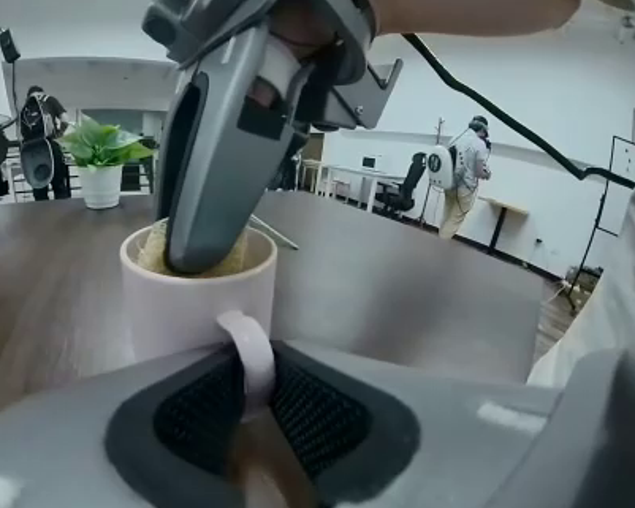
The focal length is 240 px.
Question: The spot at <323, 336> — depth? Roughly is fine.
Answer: Approximately 0.2 m.

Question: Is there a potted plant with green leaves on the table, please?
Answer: Yes, there is.

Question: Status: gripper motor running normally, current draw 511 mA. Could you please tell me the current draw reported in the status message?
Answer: The reported current draw is 511 mA.

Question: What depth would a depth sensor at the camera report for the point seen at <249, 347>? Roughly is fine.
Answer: Approximately 0.1 m.

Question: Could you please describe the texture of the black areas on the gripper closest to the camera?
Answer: Small raised bumps in a grid

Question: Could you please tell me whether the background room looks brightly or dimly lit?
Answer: Brightly lit

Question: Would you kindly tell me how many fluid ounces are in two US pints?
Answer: There are 32 US fluid ounces in two US pints.

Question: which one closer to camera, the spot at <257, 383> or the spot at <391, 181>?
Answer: The spot at <257, 383>.

